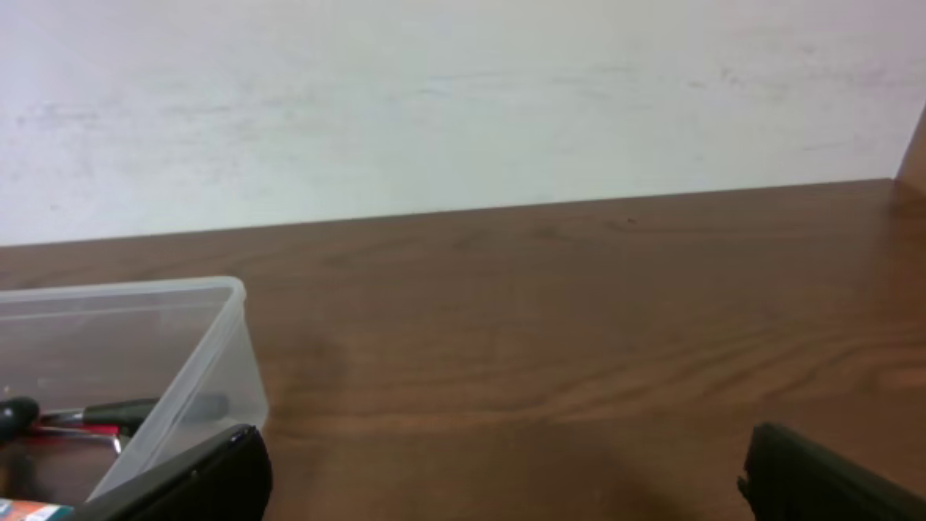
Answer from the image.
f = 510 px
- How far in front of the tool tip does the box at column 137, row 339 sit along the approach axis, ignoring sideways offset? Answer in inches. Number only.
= 7.9
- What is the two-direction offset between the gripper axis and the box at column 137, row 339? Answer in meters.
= 0.230 to the left, 0.096 down
